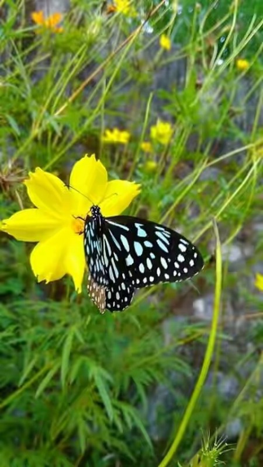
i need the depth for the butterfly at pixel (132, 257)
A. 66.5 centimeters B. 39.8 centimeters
B
